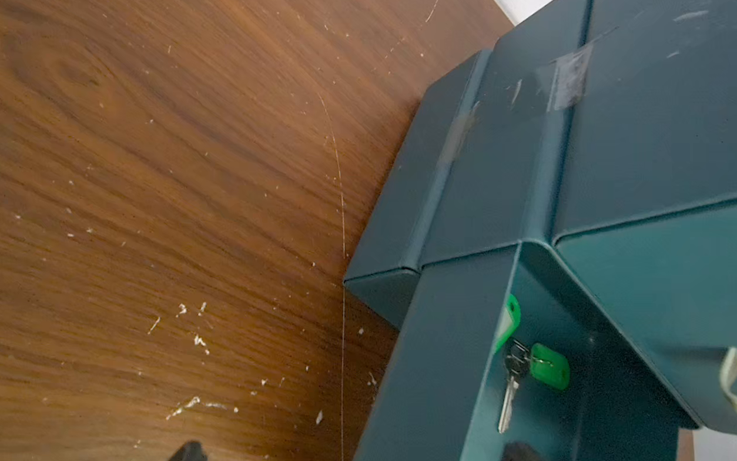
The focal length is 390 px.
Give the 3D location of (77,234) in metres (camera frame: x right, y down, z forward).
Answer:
(-0.143, 0.002, 0.188)

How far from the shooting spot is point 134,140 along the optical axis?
212mm

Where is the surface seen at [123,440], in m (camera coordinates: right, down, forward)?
(-0.118, 0.094, 0.186)

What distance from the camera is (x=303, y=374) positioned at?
0.251m

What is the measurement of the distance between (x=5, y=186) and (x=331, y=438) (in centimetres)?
21.9

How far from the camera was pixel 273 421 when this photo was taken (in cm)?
23.4

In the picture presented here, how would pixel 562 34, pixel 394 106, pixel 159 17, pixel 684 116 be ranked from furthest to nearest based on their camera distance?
pixel 394 106
pixel 562 34
pixel 159 17
pixel 684 116

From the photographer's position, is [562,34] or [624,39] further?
[562,34]

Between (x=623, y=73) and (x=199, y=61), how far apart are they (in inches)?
9.31

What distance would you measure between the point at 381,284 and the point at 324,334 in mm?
52

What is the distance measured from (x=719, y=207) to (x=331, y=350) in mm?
210

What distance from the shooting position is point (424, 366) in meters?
0.181

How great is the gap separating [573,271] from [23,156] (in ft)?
0.850

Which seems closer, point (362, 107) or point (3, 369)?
point (3, 369)

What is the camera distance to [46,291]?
177 millimetres

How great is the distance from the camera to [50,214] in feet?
0.599

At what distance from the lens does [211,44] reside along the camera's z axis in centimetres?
25.0

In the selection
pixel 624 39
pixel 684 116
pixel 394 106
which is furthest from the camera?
pixel 394 106

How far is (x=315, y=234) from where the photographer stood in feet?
0.904

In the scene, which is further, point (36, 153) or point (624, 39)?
point (624, 39)

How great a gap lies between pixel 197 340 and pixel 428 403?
0.128m

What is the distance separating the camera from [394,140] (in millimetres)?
345

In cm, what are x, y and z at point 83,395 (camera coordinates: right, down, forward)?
(-13.3, 7.2, 17.9)
